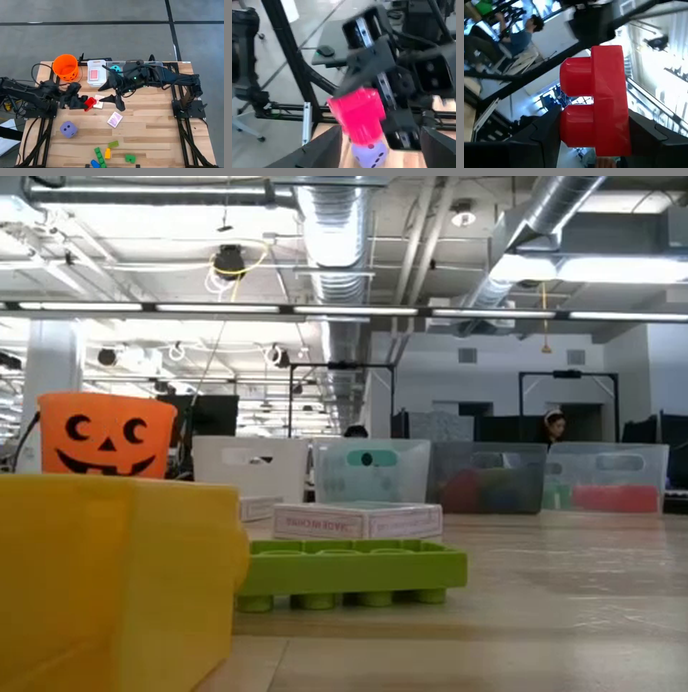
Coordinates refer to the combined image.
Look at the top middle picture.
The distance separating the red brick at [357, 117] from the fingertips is 33 mm.
